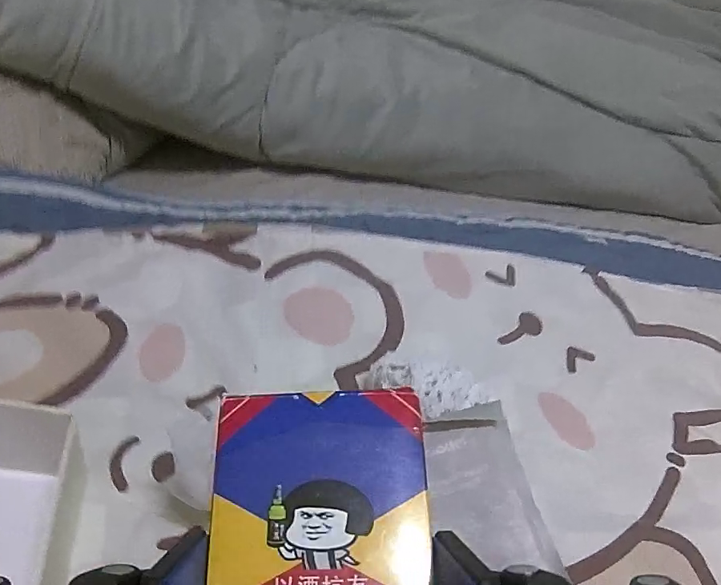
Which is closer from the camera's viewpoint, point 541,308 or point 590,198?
point 541,308

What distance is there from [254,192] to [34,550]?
1.312 feet

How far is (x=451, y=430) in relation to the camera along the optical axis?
1.000 ft

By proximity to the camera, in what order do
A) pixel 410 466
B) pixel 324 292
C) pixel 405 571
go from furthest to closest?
1. pixel 324 292
2. pixel 410 466
3. pixel 405 571

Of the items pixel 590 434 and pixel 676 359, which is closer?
pixel 590 434

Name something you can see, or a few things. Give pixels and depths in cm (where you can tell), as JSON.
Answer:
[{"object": "cartoon-print sheet", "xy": [643, 333], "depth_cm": 43.6}, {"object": "white crumpled wad", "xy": [423, 376]}, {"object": "grey flat packet", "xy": [485, 484], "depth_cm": 27.8}, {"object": "card box", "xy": [320, 542], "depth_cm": 14.0}]

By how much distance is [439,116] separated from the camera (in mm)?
590

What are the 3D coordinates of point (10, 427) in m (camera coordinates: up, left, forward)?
(-0.063, 0.179, 0.263)

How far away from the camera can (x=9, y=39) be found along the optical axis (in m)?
0.443

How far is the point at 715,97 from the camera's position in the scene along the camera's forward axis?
648 millimetres

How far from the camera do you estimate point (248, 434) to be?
6.46 inches

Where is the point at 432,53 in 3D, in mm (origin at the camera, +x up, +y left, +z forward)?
(266, -80, 620)

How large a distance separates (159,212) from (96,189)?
0.228 ft

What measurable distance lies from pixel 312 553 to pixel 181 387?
230 millimetres

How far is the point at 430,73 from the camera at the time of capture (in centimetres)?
60.5

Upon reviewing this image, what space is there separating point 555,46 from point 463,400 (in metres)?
0.509

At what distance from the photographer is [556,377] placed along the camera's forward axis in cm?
39.1

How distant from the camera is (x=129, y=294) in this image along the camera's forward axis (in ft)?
1.292
